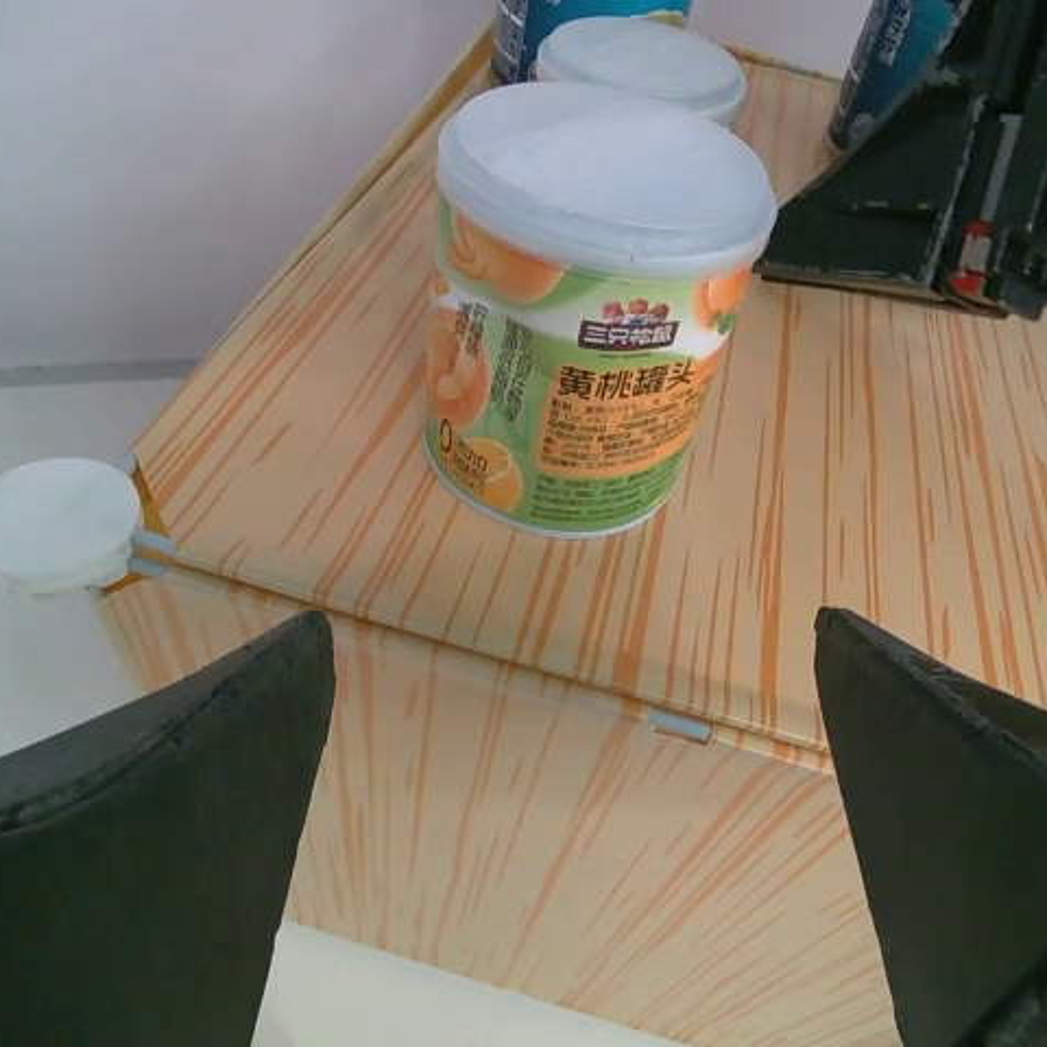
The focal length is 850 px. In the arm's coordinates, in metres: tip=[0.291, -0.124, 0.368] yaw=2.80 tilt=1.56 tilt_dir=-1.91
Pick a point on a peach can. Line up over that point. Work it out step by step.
Peach can: pixel (581, 332)
Going straight down, the gripper lands at: (441, 1007)
Offset right in the picture ≈ -0.001 m
Offset up in the picture ≈ 0.065 m
Picture right, in the arm's axes = (cos(yaw), sin(yaw)) = (cos(2.80), sin(2.80)) = (-0.942, 0.335)
Picture up, in the arm's axes = (-sin(yaw), cos(yaw)) = (-0.335, -0.942)
Move = offset right * picture right + offset up * picture up = -0.001 * (-0.942, 0.335) + 0.065 * (-0.335, -0.942) = (-0.021, -0.062) m
New position = tip + move = (0.291, -0.124) + (-0.021, -0.062) = (0.270, -0.186) m
Length of the move = sqrt((-0.021)^2 + (-0.062)^2) = 0.065 m
Lined up before moving (within 0.02 m)? 0.065 >= 0.02, so no
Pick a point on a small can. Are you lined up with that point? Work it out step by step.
Small can: pixel (513, 44)
Going straight down, the gripper lands at: (441, 1007)
Offset right in the picture ≈ -0.021 m, ignoring height (the point only appears right of the landing spot because of the viewpoint)
Offset up in the picture ≈ 0.319 m
Picture right, in the arm's axes = (cos(yaw), sin(yaw)) = (cos(2.80), sin(2.80)) = (-0.942, 0.335)
Picture up, in the arm's axes = (-sin(yaw), cos(yaw)) = (-0.335, -0.942)
Move = offset right * picture right + offset up * picture up = -0.021 * (-0.942, 0.335) + 0.319 * (-0.335, -0.942) = (-0.087, -0.308) m
New position = tip + move = (0.291, -0.124) + (-0.087, -0.308) = (0.204, -0.432) m
Length of the move = sqrt((-0.087)^2 + (-0.308)^2) = 0.320 m
Lined up (within 0.02 m)? 0.320 >= 0.02, so no
